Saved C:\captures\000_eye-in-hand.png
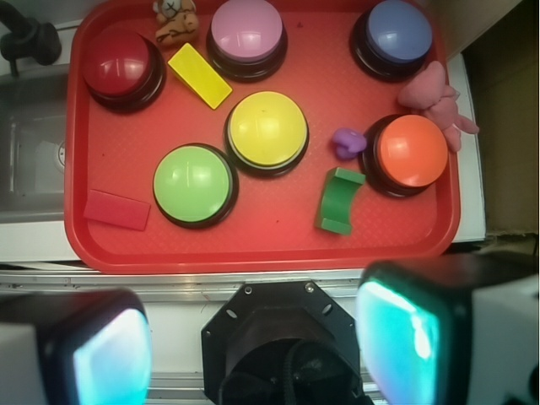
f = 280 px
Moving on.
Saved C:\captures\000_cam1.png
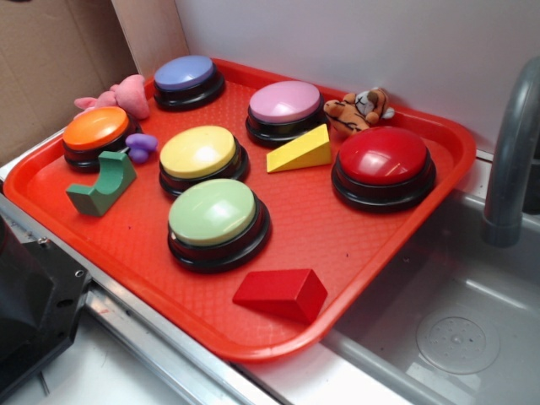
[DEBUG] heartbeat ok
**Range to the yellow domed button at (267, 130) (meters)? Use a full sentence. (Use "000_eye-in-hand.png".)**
The camera sees the yellow domed button at (267, 130) at a depth of 0.259 meters.

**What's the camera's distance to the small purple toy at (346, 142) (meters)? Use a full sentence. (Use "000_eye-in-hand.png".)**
The small purple toy at (346, 142) is at a depth of 0.268 meters.

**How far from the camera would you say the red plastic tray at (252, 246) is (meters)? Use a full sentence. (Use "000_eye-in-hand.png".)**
The distance between the lens and the red plastic tray at (252, 246) is 0.290 meters.

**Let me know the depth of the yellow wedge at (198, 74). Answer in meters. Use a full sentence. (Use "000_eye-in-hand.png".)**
Relative to the camera, the yellow wedge at (198, 74) sits at a depth of 0.282 meters.

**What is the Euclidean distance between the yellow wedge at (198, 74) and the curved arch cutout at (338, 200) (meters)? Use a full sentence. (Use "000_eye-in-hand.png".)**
Between the yellow wedge at (198, 74) and the curved arch cutout at (338, 200), the distance is 0.192 meters.

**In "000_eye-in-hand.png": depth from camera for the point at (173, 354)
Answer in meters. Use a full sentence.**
Relative to the camera, the point at (173, 354) sits at a depth of 0.282 meters.

